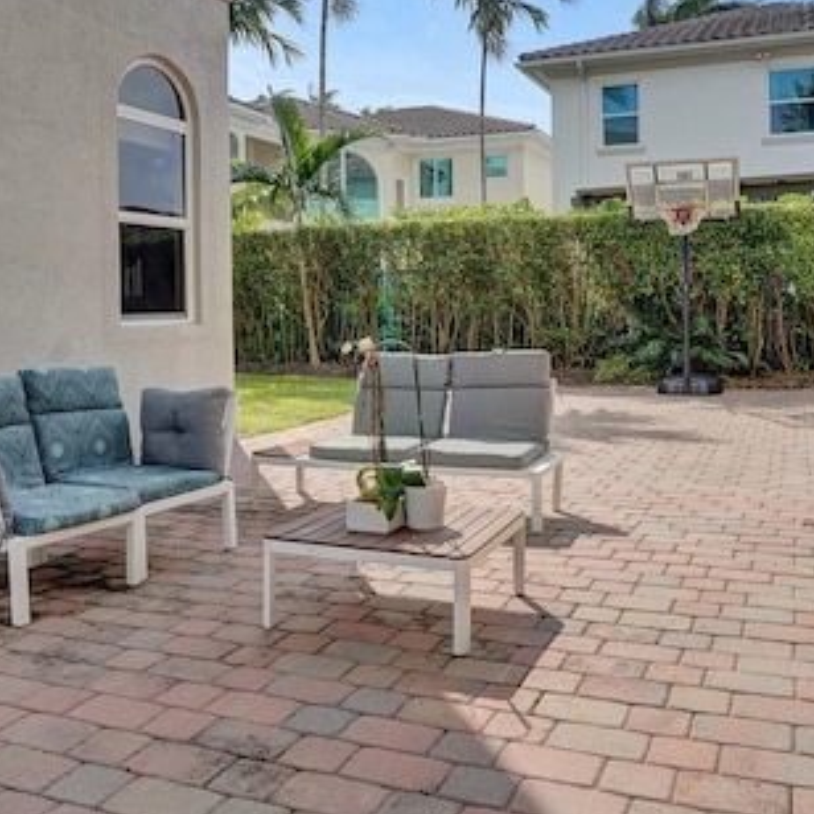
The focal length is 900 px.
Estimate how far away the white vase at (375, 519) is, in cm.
419.9
